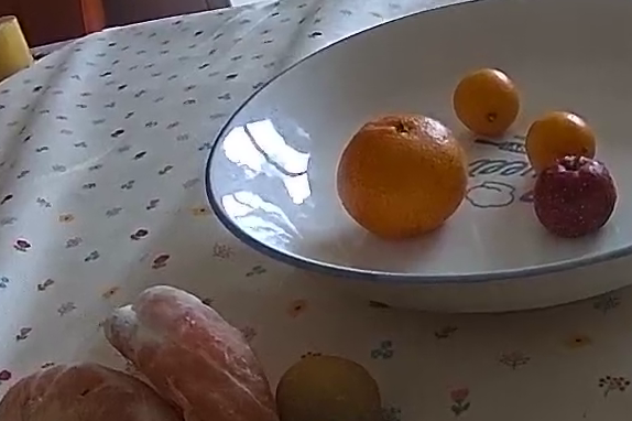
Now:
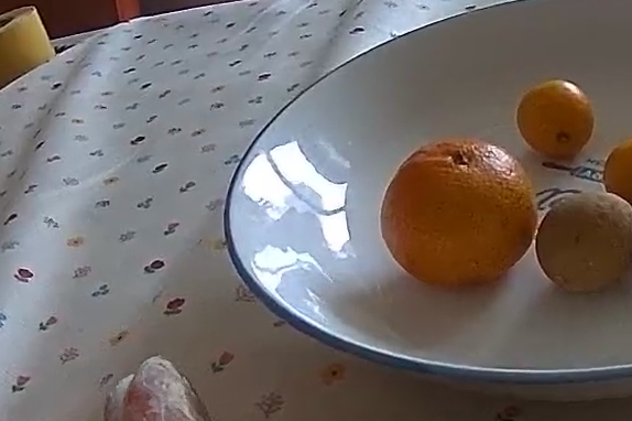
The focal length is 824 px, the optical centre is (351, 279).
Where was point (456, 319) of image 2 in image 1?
[399, 258]
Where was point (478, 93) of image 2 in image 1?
[421, 79]
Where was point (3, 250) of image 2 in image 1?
[2, 225]
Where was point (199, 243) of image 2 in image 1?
[179, 212]
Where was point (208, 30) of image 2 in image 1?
[178, 37]
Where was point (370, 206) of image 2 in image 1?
[328, 169]
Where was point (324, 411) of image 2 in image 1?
[291, 336]
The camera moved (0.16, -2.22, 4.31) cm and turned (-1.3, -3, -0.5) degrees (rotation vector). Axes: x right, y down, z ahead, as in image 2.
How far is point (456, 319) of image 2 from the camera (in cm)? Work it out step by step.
Same point in image 1: (399, 258)
Lens distortion: small
With the camera's turn undone = (399, 258) rotated by (1.3, 3, 0.5) degrees = (443, 240)
Disparity in y = 240 − 319 = -79 px
Pixels from centre = 240 − 279 = -39 px
Depth = (focal length × move down − pixels from centre × move ahead) / disparity = (824 × (-2.22) − (-39) × 4.31) / (-79) = (-1829.28 − (-168.09)) / (-79) = -1661.19 / (-79) = 21.0 cm
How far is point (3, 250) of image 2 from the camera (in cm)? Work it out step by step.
Same point in image 1: (2, 225)
Lens distortion: too large to triangulate
Estimated depth ≈ 30.9 cm
